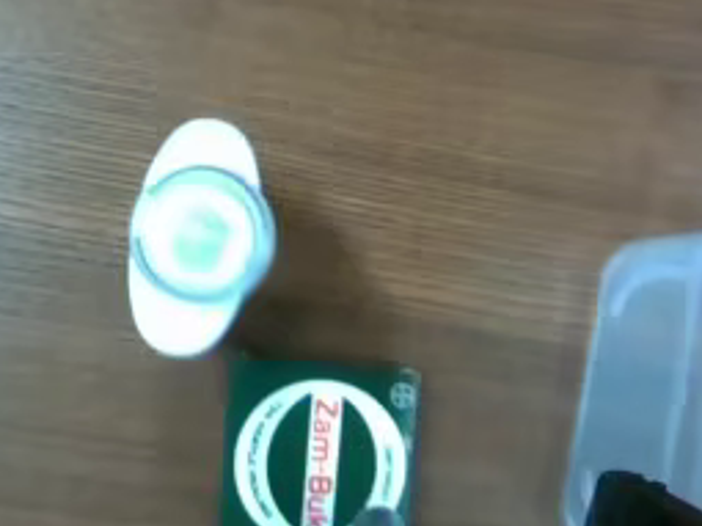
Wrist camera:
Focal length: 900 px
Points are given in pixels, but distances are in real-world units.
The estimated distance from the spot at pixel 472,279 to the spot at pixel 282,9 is 4.7 in.
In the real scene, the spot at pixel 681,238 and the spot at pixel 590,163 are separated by 1.6 in, point to point.
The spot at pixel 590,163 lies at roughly 13.5 in from the camera.
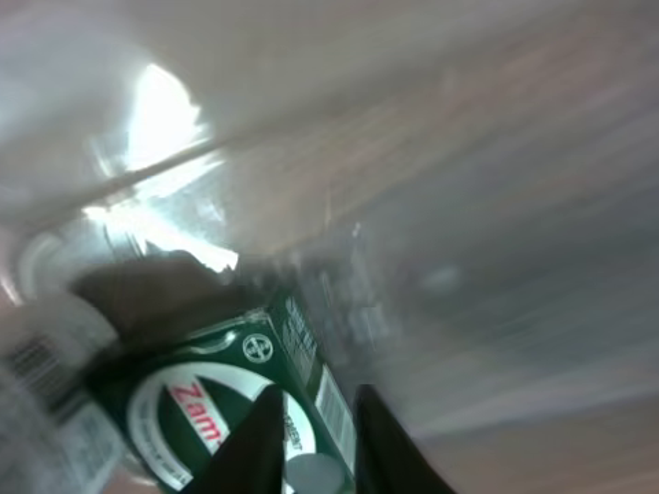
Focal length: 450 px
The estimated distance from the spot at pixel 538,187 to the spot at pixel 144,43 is 4.6 in.
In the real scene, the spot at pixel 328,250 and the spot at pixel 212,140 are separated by 1.9 in, point to point.
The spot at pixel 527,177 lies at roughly 4.8 in from the camera.
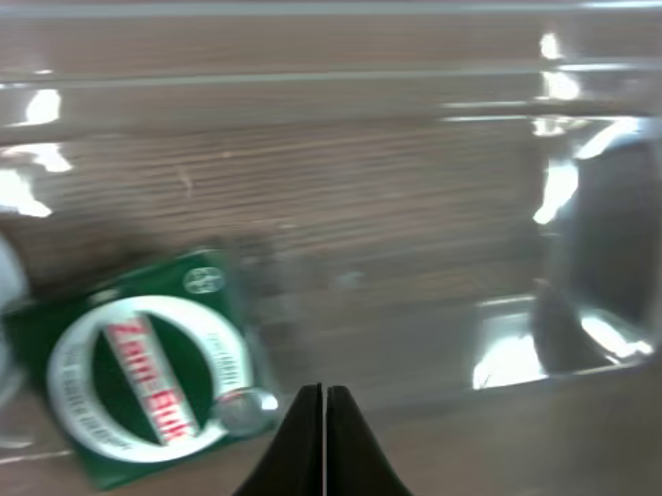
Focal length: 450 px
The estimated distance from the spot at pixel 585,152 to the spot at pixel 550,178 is 0.7 in.
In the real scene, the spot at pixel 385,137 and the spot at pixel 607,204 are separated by 3.9 in, point to point.
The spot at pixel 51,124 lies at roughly 5.6 in from the camera.
